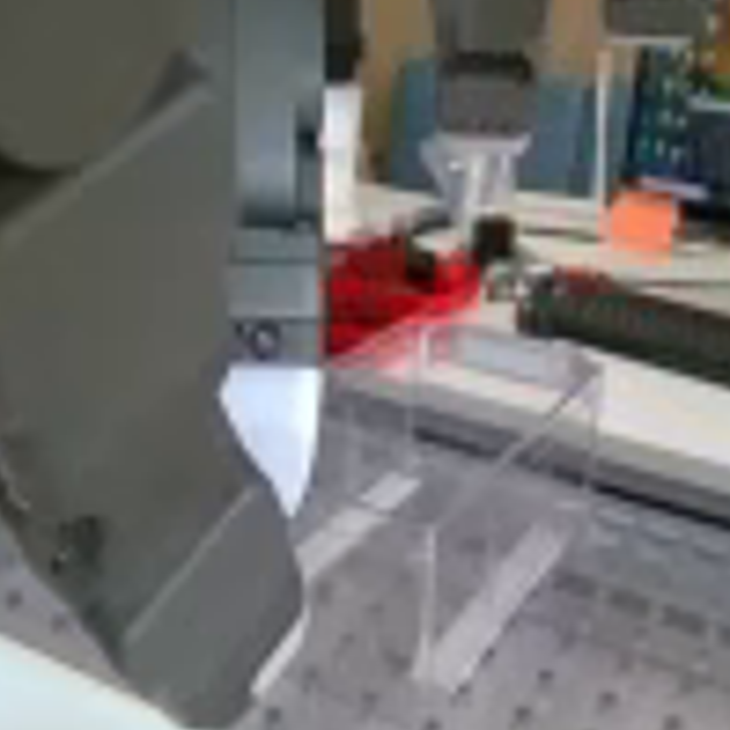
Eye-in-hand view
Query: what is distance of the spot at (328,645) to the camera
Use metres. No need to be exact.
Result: 0.38 m
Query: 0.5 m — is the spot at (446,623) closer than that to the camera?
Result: Yes
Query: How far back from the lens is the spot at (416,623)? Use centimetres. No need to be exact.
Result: 37 cm
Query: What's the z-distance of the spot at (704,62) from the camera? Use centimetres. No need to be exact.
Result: 110 cm
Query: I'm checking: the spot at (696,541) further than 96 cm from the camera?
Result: No
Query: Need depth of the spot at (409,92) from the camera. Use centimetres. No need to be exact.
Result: 279 cm
